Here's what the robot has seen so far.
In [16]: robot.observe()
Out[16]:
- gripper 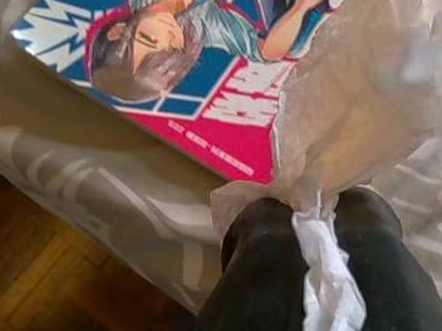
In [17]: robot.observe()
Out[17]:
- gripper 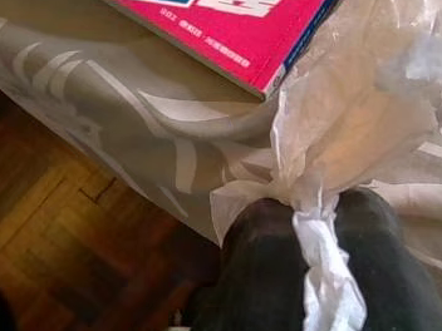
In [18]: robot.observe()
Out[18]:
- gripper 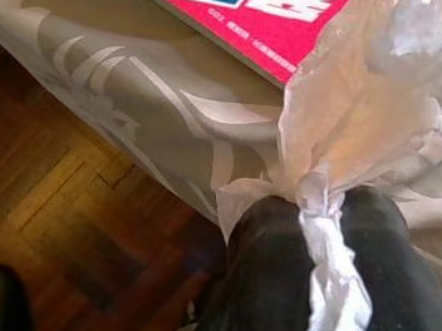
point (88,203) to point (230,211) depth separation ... 23.9 inches
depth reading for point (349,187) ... 3.1 inches
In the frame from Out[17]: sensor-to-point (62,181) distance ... 27.5 inches
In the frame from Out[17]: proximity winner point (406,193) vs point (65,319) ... point (406,193)
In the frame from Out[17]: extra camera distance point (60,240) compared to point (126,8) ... 17.8 inches
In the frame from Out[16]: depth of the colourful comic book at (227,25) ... 10.1 inches
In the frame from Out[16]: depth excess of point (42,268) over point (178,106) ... 17.6 inches
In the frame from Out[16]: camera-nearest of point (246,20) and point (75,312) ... point (246,20)
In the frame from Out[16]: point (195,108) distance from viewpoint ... 9.8 inches
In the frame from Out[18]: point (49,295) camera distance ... 27.0 inches
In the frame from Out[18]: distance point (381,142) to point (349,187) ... 0.4 inches
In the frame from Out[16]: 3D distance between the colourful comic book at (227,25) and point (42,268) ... 21.4 inches
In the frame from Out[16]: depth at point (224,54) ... 9.9 inches
